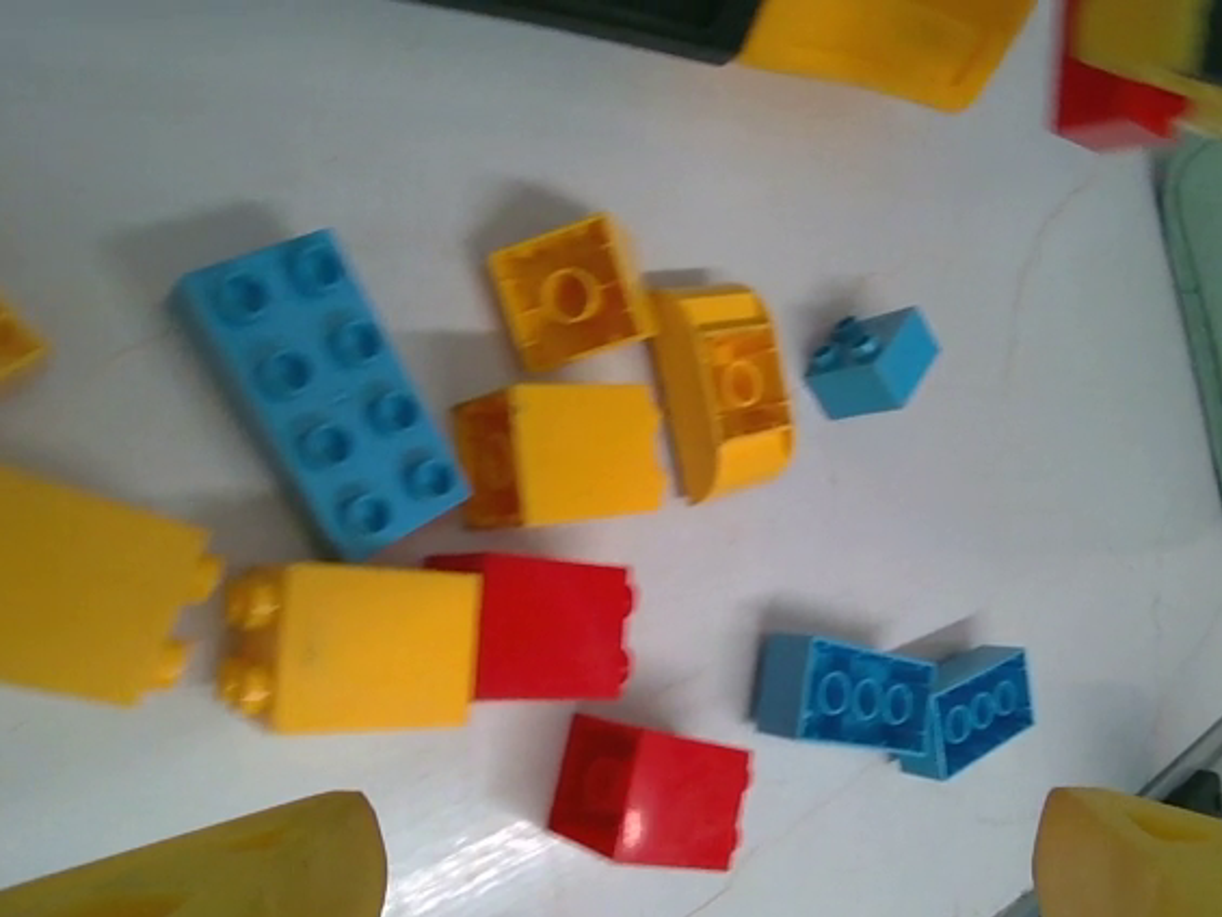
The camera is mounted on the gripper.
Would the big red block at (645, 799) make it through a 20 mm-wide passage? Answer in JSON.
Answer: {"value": false}
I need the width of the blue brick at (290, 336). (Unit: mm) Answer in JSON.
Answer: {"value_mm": 33}
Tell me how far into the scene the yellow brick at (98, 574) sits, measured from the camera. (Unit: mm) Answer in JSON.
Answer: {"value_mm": 137}
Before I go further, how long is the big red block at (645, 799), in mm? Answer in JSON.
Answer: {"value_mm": 49}
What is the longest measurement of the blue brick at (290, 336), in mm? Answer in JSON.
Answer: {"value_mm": 62}
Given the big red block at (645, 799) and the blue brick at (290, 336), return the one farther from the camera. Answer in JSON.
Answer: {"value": "big red block"}
